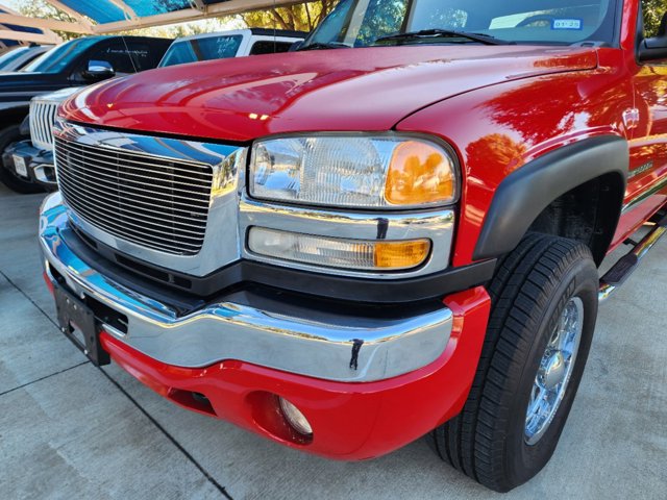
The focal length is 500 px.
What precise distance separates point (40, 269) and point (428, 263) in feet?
10.9

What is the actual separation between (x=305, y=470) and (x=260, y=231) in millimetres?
1040

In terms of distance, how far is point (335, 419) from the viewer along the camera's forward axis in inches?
49.5

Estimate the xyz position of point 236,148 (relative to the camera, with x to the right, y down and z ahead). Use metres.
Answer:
(-0.25, -0.26, 1.30)

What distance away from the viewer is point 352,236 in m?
1.22

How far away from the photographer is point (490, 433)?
1.55 m

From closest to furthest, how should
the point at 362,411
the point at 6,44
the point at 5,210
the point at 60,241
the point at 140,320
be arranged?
the point at 362,411 < the point at 140,320 < the point at 60,241 < the point at 5,210 < the point at 6,44

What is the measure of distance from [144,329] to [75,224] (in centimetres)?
77

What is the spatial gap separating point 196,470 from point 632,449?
1716 mm

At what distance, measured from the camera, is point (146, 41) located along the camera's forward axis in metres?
7.05

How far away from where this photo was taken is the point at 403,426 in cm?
130

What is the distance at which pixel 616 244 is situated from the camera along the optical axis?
2645mm

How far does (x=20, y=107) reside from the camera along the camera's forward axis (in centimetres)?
582

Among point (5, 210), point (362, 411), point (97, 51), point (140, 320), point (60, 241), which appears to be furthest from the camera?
point (97, 51)

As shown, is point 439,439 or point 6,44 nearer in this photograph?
point 439,439

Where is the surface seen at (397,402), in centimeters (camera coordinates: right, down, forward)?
(16, 38, 124)

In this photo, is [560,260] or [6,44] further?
[6,44]

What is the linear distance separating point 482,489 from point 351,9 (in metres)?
2.51

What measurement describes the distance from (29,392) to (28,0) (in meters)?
23.1

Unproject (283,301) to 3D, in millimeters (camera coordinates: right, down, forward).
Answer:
(-127, 133, 1293)

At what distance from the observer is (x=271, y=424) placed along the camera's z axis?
1.43 m

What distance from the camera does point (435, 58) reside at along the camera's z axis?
171cm

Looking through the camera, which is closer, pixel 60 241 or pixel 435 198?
pixel 435 198
